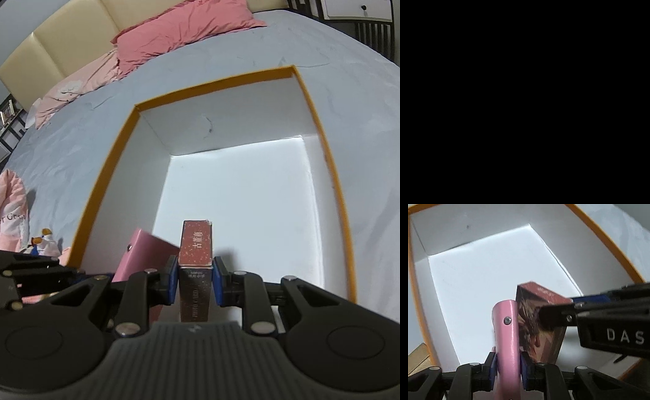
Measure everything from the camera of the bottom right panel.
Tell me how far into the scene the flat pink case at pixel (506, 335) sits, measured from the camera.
Approx. 13.3 cm.
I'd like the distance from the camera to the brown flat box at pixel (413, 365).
Approx. 15.0 cm.
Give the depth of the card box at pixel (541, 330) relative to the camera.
Approx. 15.8 cm.
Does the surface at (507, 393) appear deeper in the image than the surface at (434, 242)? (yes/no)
No.
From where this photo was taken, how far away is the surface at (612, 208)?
Approx. 49.0 cm.
